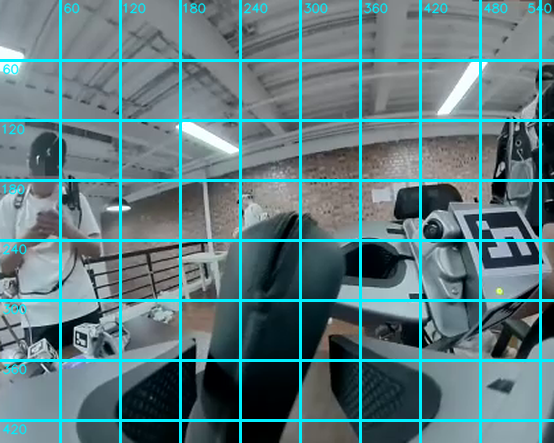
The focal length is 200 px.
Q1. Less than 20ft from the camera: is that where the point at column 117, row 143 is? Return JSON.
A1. {"answer": true}

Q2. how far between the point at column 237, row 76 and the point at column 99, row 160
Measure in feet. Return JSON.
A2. {"answer_ft": 12.4}

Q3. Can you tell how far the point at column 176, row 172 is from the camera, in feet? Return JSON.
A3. {"answer_ft": 14.5}

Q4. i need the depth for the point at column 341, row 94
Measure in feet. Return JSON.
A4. {"answer_ft": 9.1}

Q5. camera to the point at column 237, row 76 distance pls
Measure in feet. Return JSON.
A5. {"answer_ft": 5.9}

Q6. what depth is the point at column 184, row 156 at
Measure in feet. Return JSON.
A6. {"answer_ft": 11.8}

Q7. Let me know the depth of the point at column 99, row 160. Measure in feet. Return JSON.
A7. {"answer_ft": 11.0}

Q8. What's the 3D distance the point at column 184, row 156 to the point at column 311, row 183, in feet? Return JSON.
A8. {"answer_ft": 8.2}

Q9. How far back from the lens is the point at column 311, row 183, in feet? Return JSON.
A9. {"answer_ft": 12.1}

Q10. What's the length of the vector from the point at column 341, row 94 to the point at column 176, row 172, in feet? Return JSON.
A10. {"answer_ft": 12.6}

